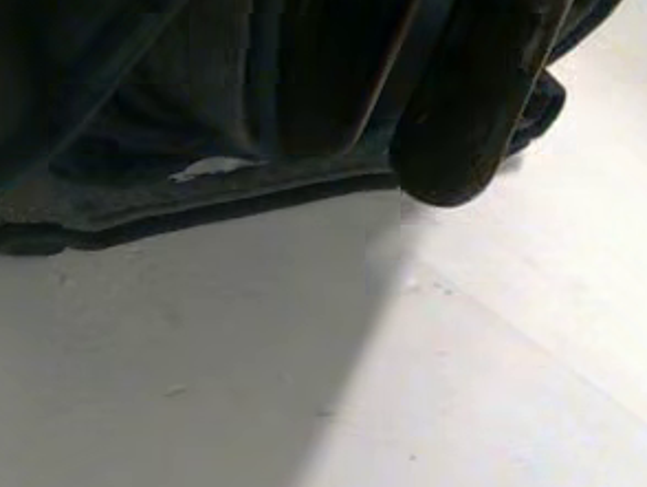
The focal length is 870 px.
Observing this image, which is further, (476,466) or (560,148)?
(560,148)

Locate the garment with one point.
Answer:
(58, 144)

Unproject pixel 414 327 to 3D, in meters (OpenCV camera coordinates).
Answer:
(0.016, 0.015, 0.169)

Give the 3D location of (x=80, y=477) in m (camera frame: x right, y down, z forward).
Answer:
(-0.032, 0.031, 0.113)

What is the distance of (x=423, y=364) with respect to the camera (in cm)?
16.2

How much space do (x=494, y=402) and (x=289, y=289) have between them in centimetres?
4.3

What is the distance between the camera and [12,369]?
118mm

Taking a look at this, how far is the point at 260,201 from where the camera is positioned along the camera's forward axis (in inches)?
6.57

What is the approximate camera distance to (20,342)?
12.1 centimetres

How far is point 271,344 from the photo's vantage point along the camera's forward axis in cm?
14.6

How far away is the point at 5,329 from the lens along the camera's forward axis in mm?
121

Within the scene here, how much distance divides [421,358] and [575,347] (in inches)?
1.76

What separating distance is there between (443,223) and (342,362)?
0.197 ft

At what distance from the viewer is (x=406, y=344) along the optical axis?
0.163m

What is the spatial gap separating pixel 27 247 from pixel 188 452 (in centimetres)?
4.0

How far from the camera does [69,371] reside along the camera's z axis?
0.122m
